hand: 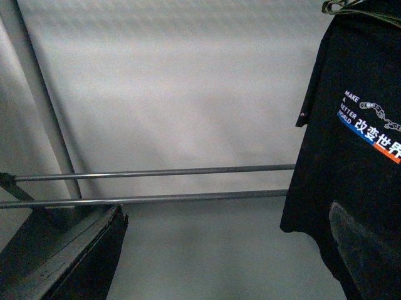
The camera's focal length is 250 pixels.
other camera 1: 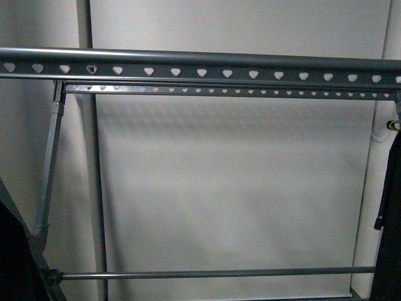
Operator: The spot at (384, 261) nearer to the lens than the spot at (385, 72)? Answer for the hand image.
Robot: Yes
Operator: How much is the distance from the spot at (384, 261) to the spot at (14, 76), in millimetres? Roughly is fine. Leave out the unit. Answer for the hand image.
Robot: 1513
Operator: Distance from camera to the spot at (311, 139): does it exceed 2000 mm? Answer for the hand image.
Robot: No
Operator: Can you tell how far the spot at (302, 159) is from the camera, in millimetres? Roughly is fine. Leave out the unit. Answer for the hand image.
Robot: 800
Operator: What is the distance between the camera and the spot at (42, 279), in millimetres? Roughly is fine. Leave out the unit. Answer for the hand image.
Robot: 63
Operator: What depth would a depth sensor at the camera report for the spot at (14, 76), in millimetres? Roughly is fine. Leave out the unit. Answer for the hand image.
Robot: 1184
